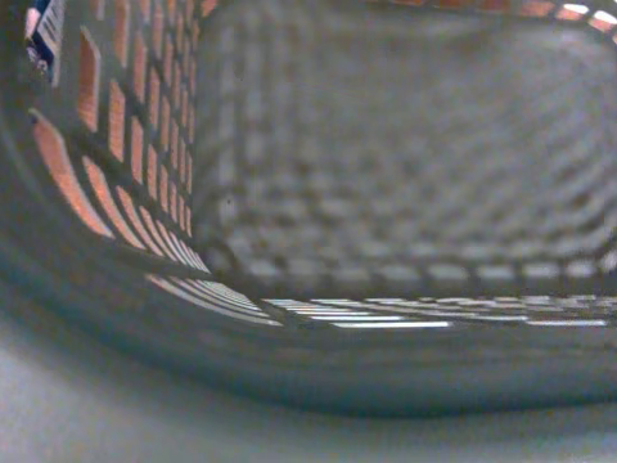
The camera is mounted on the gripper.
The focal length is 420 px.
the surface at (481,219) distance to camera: 12.8 inches.
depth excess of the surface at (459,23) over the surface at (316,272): 2.5 inches.
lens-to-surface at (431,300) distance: 11.8 inches.
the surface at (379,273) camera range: 11.8 inches.
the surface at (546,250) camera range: 13.1 inches.
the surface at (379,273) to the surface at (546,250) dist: 5.4 inches.
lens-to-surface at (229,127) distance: 11.8 inches.
